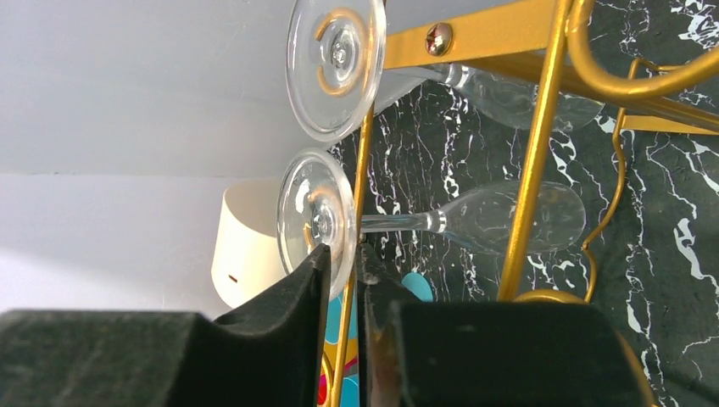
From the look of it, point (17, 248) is 70.9 centimetres from the camera.
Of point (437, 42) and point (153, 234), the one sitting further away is point (153, 234).
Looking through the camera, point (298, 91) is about 16.7 centimetres away.
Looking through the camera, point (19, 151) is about 65.5 centimetres away.
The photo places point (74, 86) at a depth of 50.6 centimetres.
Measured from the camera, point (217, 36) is 44.8 centimetres away.
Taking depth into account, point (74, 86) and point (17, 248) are 41.9 centimetres apart.
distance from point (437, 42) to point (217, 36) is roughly 42.3 centimetres
